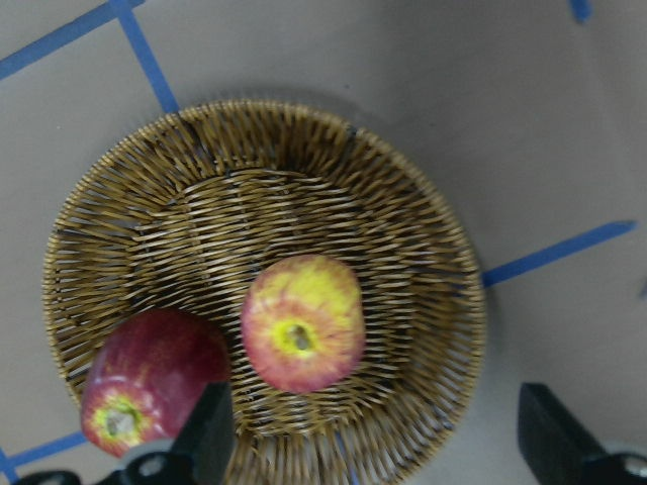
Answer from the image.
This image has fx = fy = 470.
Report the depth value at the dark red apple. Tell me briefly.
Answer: The dark red apple lies at roughly 23.5 centimeters from the camera.
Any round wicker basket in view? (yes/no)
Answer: yes
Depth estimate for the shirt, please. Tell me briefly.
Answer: I don't see any shirt in this image.
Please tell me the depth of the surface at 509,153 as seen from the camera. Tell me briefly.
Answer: Looking through the camera, the surface at 509,153 is about 26.7 centimeters away.
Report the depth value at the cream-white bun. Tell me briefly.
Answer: I can't see the cream-white bun here.
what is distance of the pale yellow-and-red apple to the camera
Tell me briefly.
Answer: The pale yellow-and-red apple lies at roughly 22.4 centimeters from the camera.
